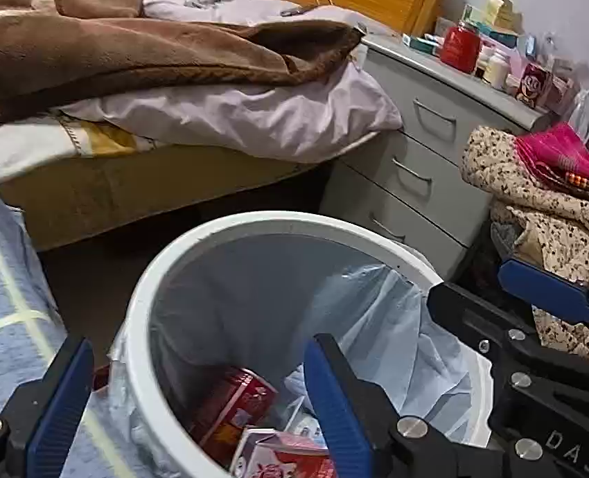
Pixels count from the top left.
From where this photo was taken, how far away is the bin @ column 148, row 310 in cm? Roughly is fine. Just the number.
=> 23
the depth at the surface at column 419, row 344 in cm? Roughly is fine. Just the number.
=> 33
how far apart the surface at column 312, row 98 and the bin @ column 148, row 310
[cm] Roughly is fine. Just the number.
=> 68
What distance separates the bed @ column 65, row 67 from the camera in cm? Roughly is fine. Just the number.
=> 54
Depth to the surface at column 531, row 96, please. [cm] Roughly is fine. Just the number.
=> 72
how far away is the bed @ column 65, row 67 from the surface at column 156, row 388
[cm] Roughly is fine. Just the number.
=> 56
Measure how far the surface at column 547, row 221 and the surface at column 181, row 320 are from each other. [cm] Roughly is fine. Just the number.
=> 50
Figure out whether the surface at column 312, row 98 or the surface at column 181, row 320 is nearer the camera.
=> surface at column 181, row 320
